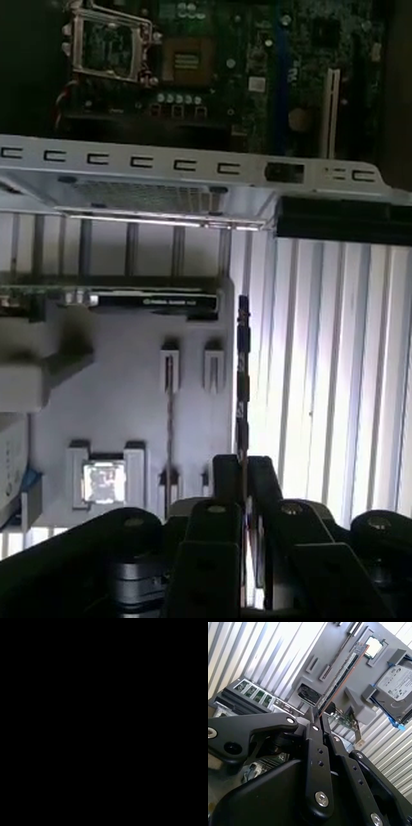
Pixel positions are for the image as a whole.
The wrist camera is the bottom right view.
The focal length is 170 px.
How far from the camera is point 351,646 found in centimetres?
36.7

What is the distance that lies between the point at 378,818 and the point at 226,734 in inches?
2.77

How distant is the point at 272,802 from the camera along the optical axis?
2.36 inches

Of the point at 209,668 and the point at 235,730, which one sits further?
the point at 209,668

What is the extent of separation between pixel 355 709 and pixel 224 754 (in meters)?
0.284

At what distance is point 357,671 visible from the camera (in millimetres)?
394

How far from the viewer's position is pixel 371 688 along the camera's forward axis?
1.282ft

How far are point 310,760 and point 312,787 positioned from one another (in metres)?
0.016

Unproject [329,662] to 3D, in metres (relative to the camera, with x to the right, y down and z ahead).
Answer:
(0.043, -0.140, 0.382)

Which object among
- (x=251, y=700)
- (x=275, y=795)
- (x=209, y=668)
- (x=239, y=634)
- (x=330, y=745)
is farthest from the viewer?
(x=209, y=668)

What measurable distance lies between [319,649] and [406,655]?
18.2cm

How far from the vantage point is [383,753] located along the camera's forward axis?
0.524 m

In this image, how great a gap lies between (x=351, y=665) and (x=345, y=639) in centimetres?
26.8

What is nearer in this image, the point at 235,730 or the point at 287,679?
the point at 235,730

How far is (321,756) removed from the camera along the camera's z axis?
0.089 metres

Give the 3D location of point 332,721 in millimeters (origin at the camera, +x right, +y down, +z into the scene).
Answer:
(62, -8, 466)

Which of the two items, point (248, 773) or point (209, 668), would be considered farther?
point (248, 773)

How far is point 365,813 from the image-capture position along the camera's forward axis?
65 millimetres

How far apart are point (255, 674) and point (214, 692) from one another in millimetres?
119

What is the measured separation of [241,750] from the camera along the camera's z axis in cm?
6.8

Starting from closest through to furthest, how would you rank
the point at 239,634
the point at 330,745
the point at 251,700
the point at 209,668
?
the point at 330,745 → the point at 251,700 → the point at 239,634 → the point at 209,668

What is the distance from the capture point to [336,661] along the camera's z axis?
1.247ft

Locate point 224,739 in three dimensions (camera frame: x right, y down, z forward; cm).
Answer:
(-3.5, 0.6, 6.8)
